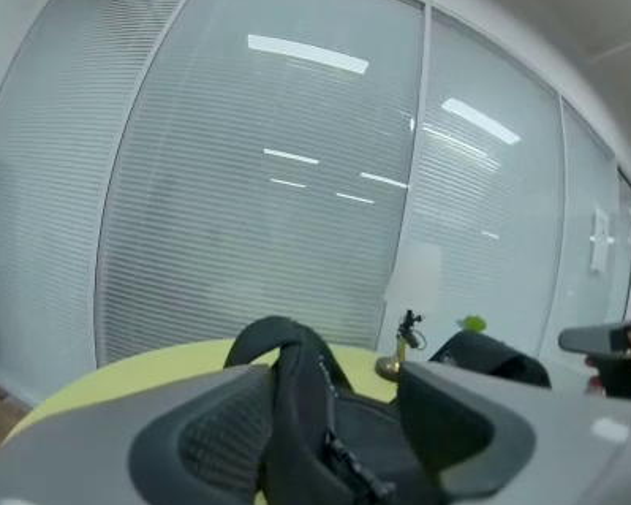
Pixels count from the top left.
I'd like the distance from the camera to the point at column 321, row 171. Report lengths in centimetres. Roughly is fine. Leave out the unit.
82
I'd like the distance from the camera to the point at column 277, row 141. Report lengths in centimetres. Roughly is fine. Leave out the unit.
79
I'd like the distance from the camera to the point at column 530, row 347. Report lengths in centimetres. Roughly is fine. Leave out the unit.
104
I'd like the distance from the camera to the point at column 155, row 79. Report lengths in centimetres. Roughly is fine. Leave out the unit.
70
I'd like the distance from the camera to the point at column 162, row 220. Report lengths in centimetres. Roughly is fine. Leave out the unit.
74
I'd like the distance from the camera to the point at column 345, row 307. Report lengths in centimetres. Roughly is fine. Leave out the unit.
85
